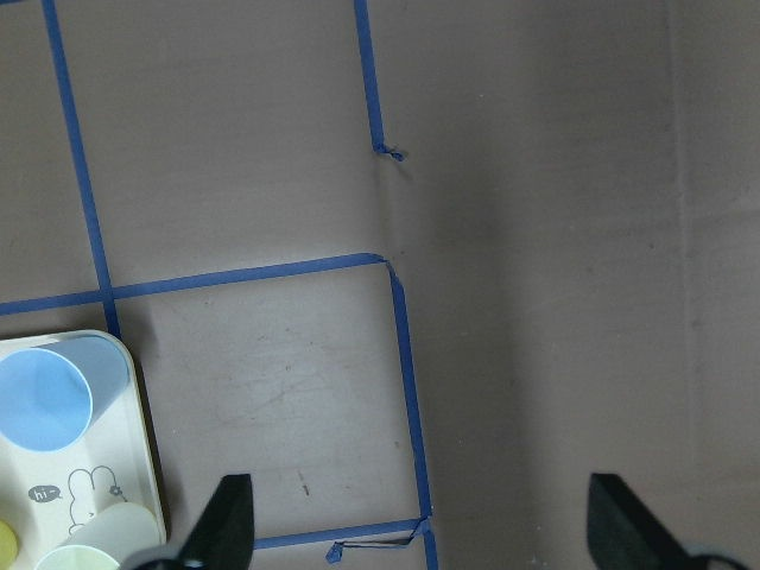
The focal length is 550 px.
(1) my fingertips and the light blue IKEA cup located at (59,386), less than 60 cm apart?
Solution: Yes.
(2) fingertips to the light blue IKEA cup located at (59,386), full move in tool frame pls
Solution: Left by 28.1 cm, then down by 5.8 cm, then forward by 28.7 cm.
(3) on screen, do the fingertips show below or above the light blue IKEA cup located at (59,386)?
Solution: Below.
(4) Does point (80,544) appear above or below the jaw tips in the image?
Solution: Below.
